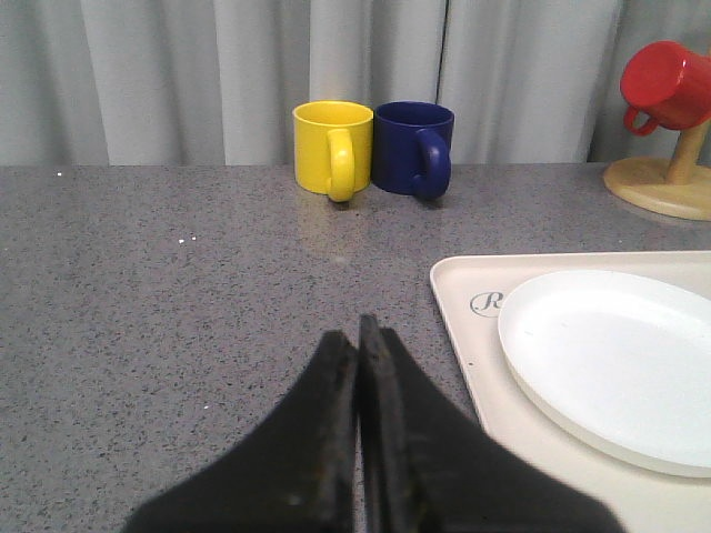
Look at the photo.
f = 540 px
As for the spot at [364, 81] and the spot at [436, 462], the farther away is the spot at [364, 81].
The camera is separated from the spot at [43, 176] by 62.6 centimetres.
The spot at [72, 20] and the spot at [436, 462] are 67.9 centimetres apart.
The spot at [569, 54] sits 62.9 centimetres from the camera.
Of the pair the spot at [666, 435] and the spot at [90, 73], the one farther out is the spot at [90, 73].
